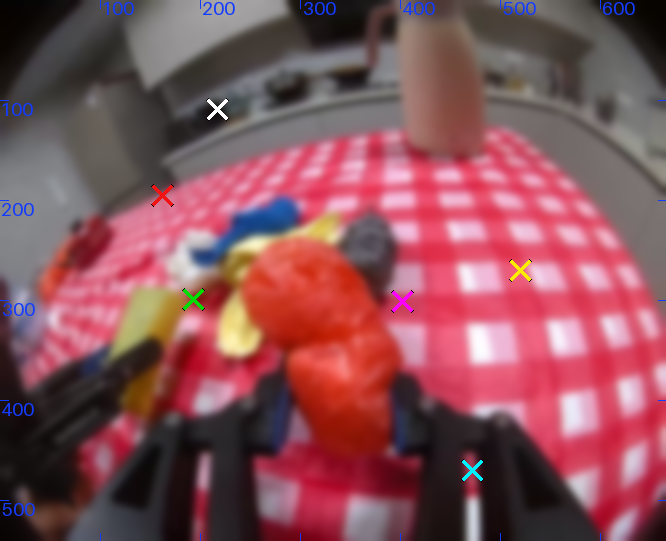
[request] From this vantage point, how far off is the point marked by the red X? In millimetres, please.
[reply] 567 millimeters
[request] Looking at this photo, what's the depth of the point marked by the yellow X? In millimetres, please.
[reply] 167 millimeters
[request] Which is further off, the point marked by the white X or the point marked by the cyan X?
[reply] The point marked by the white X
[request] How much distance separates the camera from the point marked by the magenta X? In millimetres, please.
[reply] 178 millimeters
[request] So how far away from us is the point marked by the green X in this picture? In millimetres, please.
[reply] 235 millimeters
